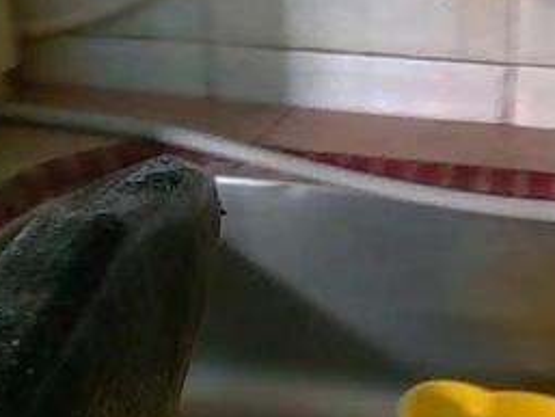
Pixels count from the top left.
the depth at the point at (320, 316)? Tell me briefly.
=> Close to 482 mm.
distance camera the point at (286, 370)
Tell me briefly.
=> Maybe 502 mm.
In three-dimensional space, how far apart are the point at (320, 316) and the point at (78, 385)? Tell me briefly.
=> 417 mm or so.
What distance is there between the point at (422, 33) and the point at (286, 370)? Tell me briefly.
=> approx 205 mm
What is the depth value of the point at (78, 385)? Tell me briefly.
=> The point at (78, 385) sits about 70 mm away.
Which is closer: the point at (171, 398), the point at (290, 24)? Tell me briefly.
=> The point at (171, 398) is closest.
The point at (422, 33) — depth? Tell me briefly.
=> 486 mm.
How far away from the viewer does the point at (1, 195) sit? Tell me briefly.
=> About 450 mm from the camera.
